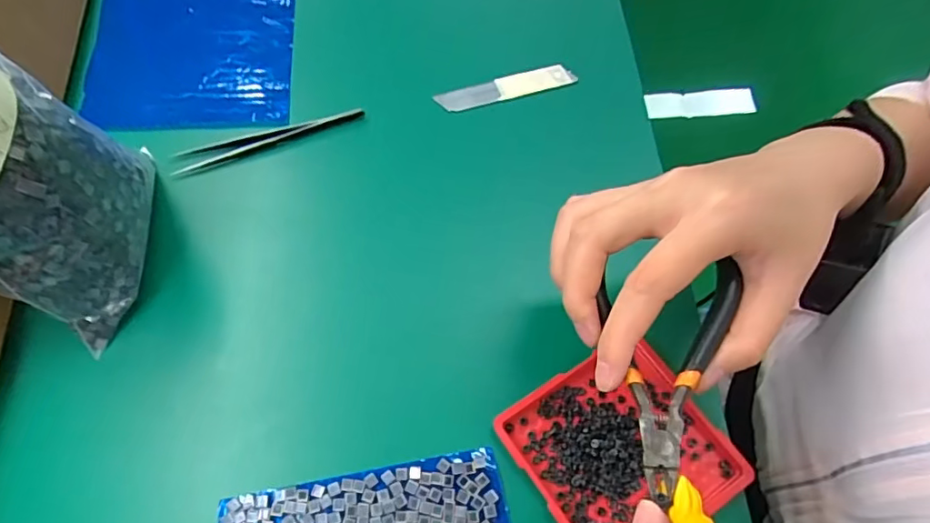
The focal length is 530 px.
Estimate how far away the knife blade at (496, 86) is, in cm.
37.9
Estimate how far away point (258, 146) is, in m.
0.355
